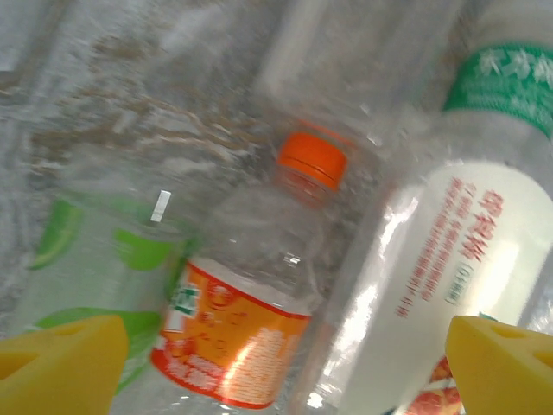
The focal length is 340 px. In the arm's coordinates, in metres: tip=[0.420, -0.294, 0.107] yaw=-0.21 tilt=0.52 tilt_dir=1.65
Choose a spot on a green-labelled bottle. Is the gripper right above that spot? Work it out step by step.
Green-labelled bottle: at (87, 260)
Spot straight below the gripper: (303, 300)
Offset right in the picture ≈ -0.081 m
Offset up in the picture ≈ 0.016 m
Picture right, in the arm's axes = (cos(yaw), sin(yaw)) = (cos(-0.21), sin(-0.21)) = (0.978, -0.208)
Picture up, in the arm's axes = (-sin(yaw), cos(yaw)) = (0.208, 0.978)
Move = offset right × picture right + offset up × picture up = -0.081 × (0.978, -0.208) + 0.016 × (0.208, 0.978) = (-0.076, 0.032) m
New position = tip + move = (0.420, -0.294) + (-0.076, 0.032) = (0.344, -0.262) m
Distance to move = √((-0.076)² + 0.032²) = 0.082 m
Lined up (within 0.02 m)? 0.082 ≥ 0.02, so no
